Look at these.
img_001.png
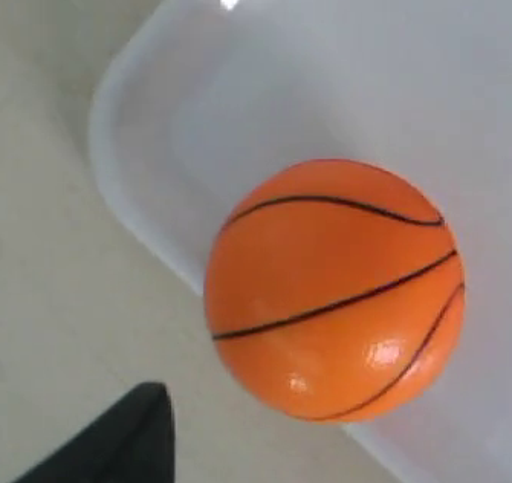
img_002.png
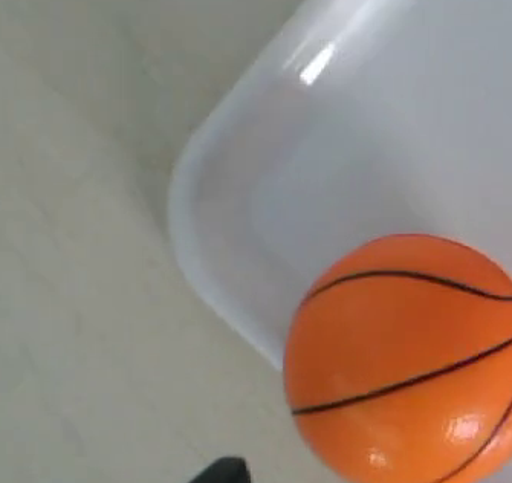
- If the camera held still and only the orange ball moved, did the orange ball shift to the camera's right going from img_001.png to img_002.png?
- yes
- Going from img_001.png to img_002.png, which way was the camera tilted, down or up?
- up
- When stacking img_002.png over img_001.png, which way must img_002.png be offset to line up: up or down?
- up
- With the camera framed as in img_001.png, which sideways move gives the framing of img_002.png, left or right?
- left
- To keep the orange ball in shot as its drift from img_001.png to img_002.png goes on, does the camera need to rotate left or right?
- right
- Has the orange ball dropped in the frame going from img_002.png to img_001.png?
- no
